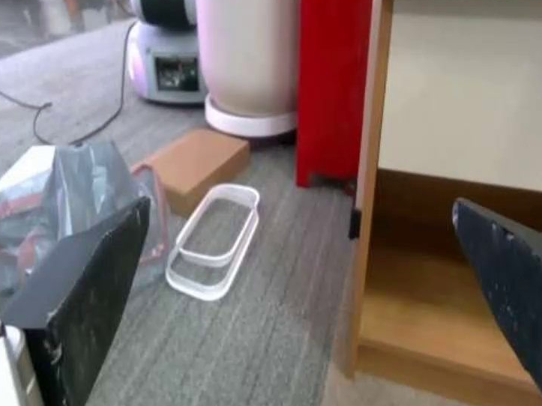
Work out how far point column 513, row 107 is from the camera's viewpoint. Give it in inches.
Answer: 14.5 inches
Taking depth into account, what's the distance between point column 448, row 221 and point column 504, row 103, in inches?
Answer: 15.9 inches
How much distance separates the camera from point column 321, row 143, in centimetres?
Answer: 93.3 centimetres
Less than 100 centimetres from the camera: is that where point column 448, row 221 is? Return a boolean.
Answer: true
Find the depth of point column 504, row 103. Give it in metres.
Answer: 0.369 metres
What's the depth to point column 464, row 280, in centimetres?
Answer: 62.2 centimetres
